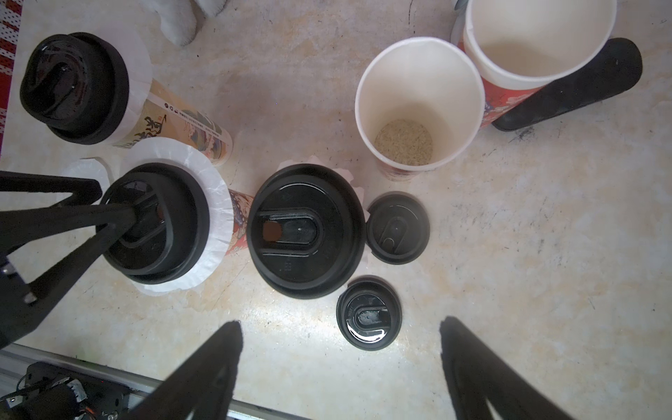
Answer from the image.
<question>If they were exactly equal in size, which would fill more of the frame: the cup or the black lid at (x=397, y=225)? Format: JSON</question>
<answer>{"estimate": "the cup"}</answer>
<question>Would a depth camera at this viewpoint give the black lid a lesser depth reading than the cup? Format: JSON</question>
<answer>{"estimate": "no"}</answer>
